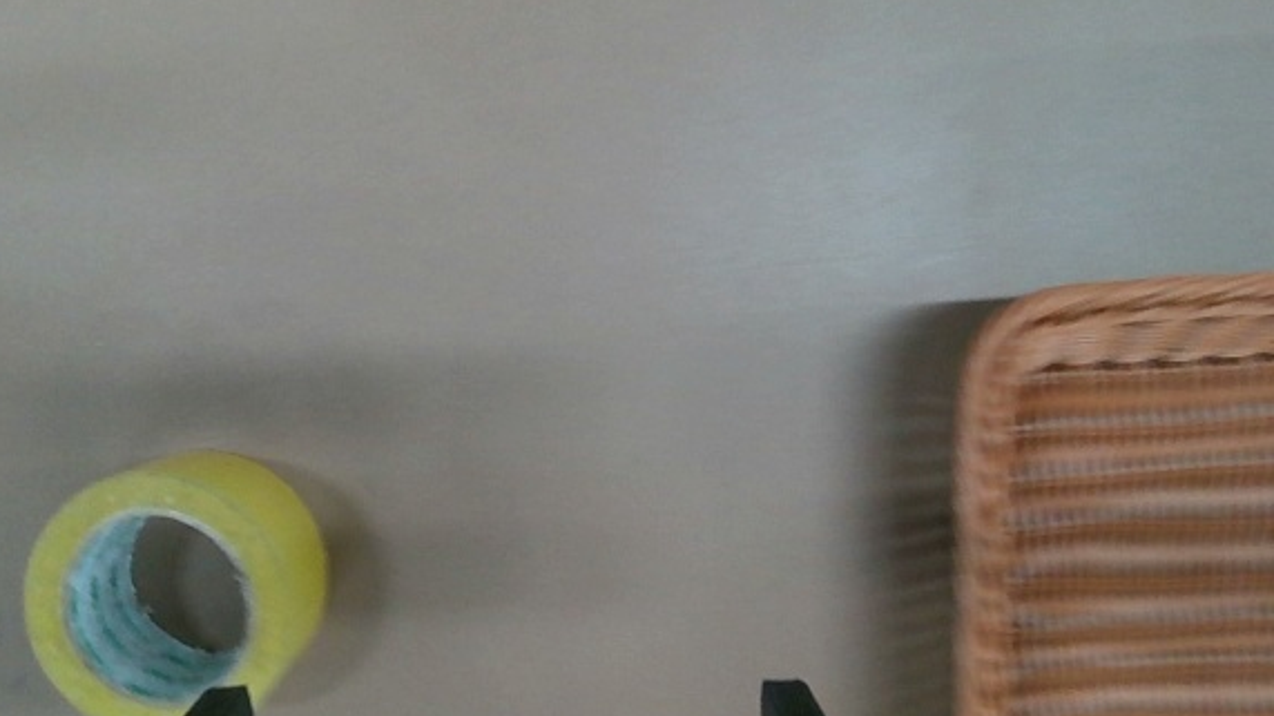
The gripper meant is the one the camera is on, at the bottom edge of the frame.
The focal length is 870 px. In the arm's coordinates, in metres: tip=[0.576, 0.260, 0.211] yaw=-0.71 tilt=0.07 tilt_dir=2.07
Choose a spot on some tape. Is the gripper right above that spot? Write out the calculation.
Tape: pixel (117, 665)
Going straight down, the gripper lands at: (566, 481)
Gap right in the image ≈ -0.177 m
Gap up in the image ≈ -0.064 m
Image right, in the arm's axes = (cos(yaw), sin(yaw)) = (cos(-0.71), sin(-0.71)) = (0.758, -0.652)
Image up, in the arm's axes = (-sin(yaw), cos(yaw)) = (0.652, 0.758)
Move = gap right × image right + gap up × image up = -0.177 × (0.758, -0.652) + (-0.064) × (0.652, 0.758) = (-0.176, 0.067) m
New position = tip + move = (0.576, 0.260) + (-0.176, 0.067) = (0.400, 0.327) m
Length of the move = √((-0.176)² + 0.067²) = 0.188 m
Lined up (within 0.02 m)? 0.188 ≥ 0.02, so no
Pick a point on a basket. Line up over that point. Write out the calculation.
Basket: pixel (1118, 402)
Going straight down, the gripper lands at: (566, 481)
Gap right in the image ≈ 0.227 m
Gap up in the image ≈ 0.032 m
Image right, in the arm's axes = (cos(yaw), sin(yaw)) = (cos(-0.71), sin(-0.71)) = (0.758, -0.652)
Image up, in the arm's axes = (-sin(yaw), cos(yaw)) = (0.652, 0.758)
Move = gap right × image right + gap up × image up = 0.227 × (0.758, -0.652) + 0.032 × (0.652, 0.758) = (0.193, -0.124) m
New position = tip + move = (0.576, 0.260) + (0.193, -0.124) = (0.769, 0.136) m
Length of the move = √(0.193² + (-0.124)²) = 0.229 m
Lined up to begin with (within 0.02 m)? 0.229 ≥ 0.02, so no
